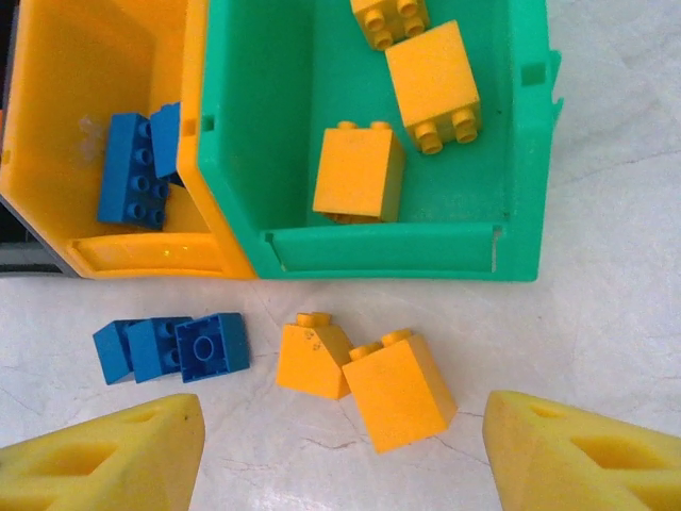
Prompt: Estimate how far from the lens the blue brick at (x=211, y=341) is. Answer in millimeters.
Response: 220 mm.

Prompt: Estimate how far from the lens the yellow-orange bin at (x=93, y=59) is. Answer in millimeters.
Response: 239 mm.

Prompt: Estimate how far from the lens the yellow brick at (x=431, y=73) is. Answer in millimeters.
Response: 174 mm.

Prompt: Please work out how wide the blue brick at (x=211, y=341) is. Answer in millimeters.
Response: 36 mm.

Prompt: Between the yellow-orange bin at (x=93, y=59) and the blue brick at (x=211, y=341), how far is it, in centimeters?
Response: 17.6 cm.

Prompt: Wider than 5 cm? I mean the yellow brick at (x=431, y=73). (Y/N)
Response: N.

